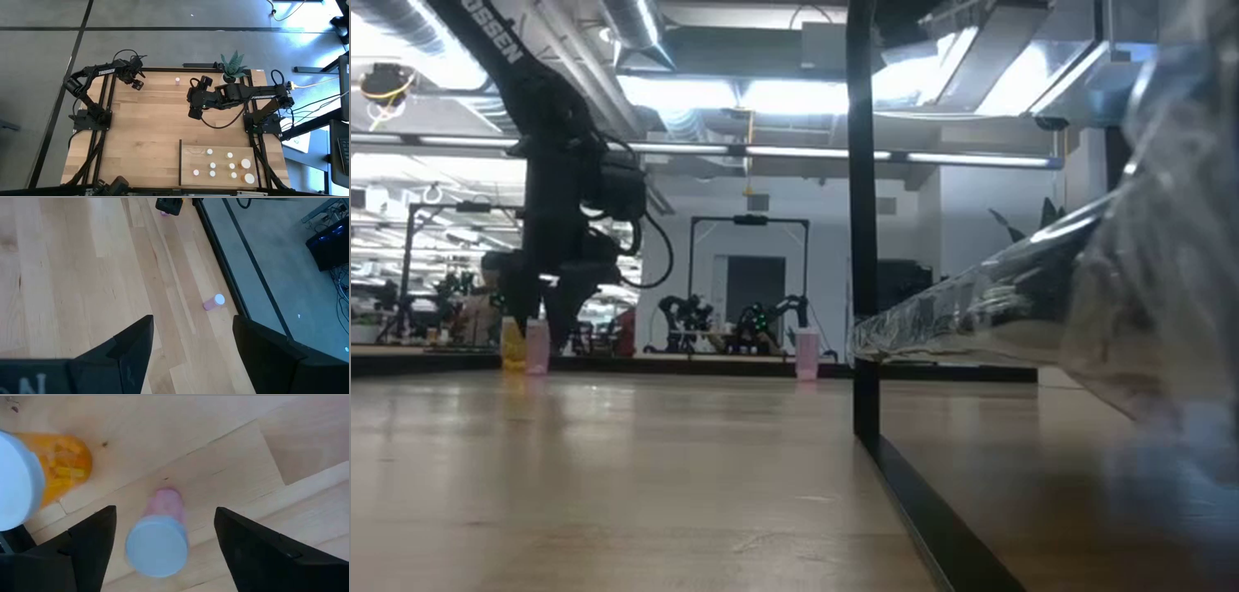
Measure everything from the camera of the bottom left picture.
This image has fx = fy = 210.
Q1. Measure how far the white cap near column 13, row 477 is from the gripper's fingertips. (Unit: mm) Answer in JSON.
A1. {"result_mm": 73}

